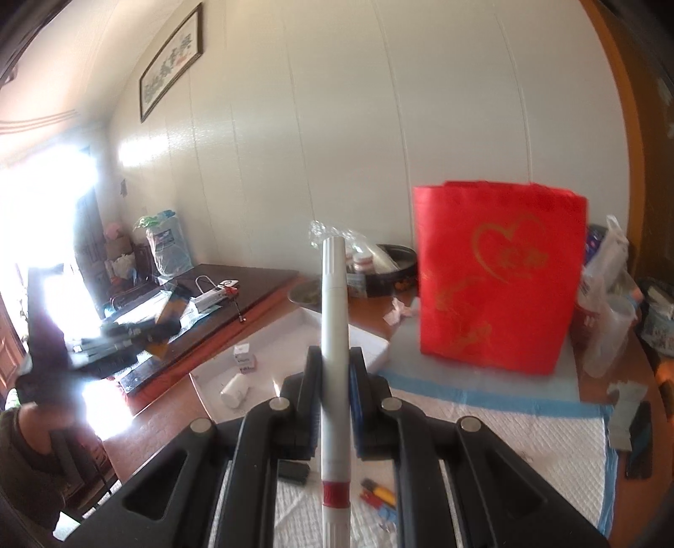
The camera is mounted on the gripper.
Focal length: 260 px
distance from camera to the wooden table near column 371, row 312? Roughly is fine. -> Approx. 62 cm.
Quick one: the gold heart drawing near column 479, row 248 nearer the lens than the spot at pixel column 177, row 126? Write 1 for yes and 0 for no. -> 1
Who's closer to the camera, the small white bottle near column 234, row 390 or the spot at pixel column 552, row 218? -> The spot at pixel column 552, row 218.
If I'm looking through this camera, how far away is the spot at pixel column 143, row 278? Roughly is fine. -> Approx. 211 cm.
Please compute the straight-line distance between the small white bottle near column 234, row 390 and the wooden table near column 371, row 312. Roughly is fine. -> Approx. 36 cm.
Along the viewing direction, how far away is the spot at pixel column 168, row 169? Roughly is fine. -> Approx. 145 cm.
